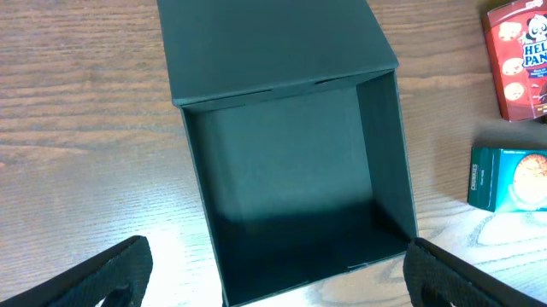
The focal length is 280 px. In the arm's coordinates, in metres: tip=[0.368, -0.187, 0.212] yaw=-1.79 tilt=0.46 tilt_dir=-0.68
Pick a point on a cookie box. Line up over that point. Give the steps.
Cookie box: pixel (508, 178)
Where the gripper would land: (232, 174)
Error right in the image ~ 0.327 m
Error up in the image ~ -0.003 m
Image right, in the arm's axes = (cos(yaw), sin(yaw)) = (cos(-1.79), sin(-1.79)) = (-0.217, -0.976)
Image up, in the arm's axes = (-sin(yaw), cos(yaw)) = (0.976, -0.217)
Move = error right * image right + error up * image up = 0.327 * (-0.217, -0.976) + (-0.003) * (0.976, -0.217) = (-0.074, -0.319) m
New position = tip + move = (0.368, -0.187) + (-0.074, -0.319) = (0.294, -0.506) m
Distance to move = sqrt((-0.074)**2 + (-0.319)**2) = 0.327 m
Lined up before moving (within 0.02 m)? 0.327 >= 0.02, so no
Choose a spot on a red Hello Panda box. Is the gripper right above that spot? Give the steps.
Red Hello Panda box: pixel (515, 22)
Where the gripper would land: (232, 174)
Error right in the image ~ 0.320 m
Error up in the image ~ 0.180 m
Image right, in the arm's axes = (cos(yaw), sin(yaw)) = (cos(-1.79), sin(-1.79)) = (-0.217, -0.976)
Image up, in the arm's axes = (-sin(yaw), cos(yaw)) = (0.976, -0.217)
Move = error right * image right + error up * image up = 0.320 * (-0.217, -0.976) + 0.180 * (0.976, -0.217) = (0.106, -0.351) m
New position = tip + move = (0.368, -0.187) + (0.106, -0.351) = (0.474, -0.538) m
Distance to move = sqrt(0.106**2 + (-0.351)**2) = 0.367 m
Lined up (within 0.02 m)? 0.367 >= 0.02, so no
